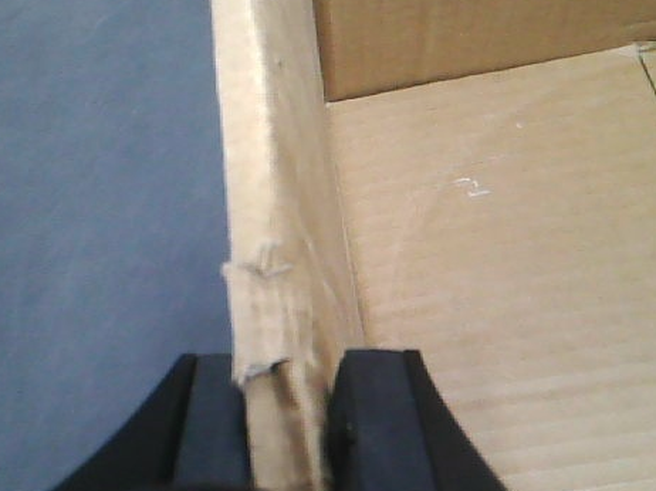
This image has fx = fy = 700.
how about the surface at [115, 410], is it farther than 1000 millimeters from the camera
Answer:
no
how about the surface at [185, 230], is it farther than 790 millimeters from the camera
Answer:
no
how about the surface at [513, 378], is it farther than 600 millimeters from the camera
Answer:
no
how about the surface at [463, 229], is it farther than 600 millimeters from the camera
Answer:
no
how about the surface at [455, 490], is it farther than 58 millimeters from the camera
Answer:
yes
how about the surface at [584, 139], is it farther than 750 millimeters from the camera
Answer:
no
